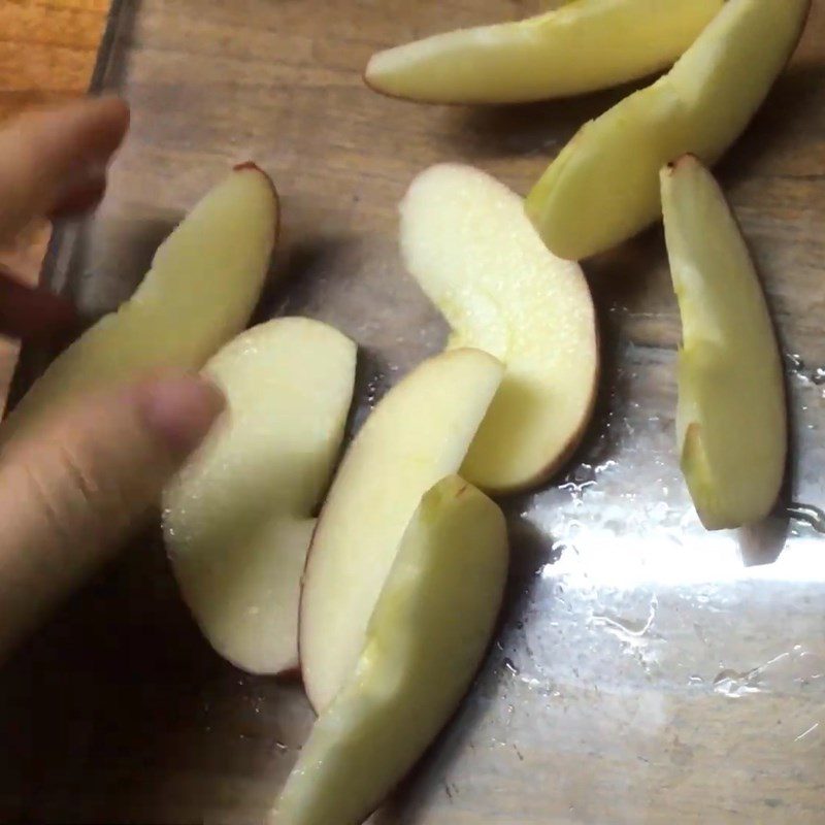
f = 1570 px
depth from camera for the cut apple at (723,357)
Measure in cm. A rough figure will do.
~29 centimeters
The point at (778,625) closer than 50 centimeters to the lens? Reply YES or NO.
YES
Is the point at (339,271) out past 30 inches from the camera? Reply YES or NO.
NO
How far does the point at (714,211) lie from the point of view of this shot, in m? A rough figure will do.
~0.31 meters
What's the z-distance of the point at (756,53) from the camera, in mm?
~310 millimeters
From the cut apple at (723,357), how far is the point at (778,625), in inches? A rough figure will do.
~2 inches
